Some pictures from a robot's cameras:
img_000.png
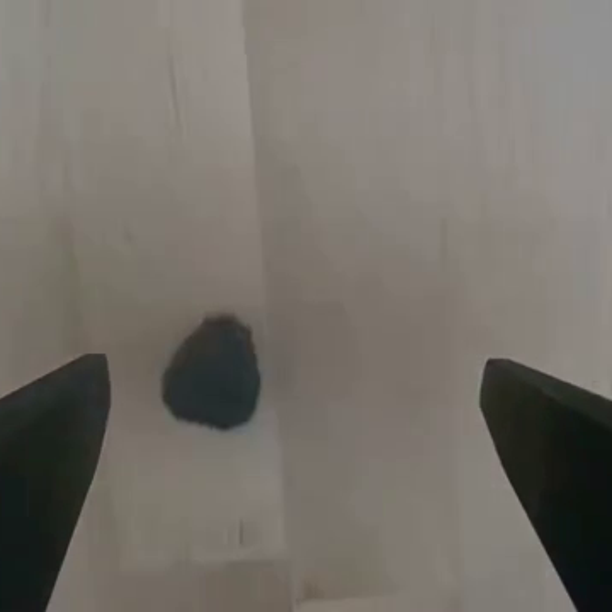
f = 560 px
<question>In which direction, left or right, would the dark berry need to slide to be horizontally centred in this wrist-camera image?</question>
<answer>Right</answer>
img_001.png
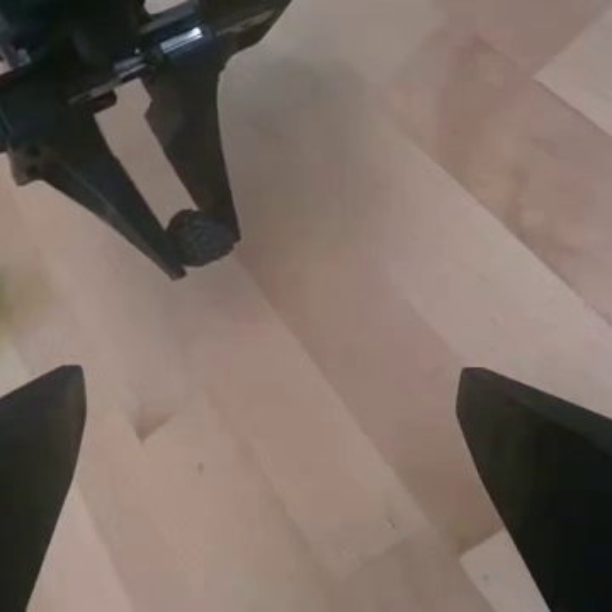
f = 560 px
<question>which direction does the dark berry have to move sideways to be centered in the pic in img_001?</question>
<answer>Right</answer>
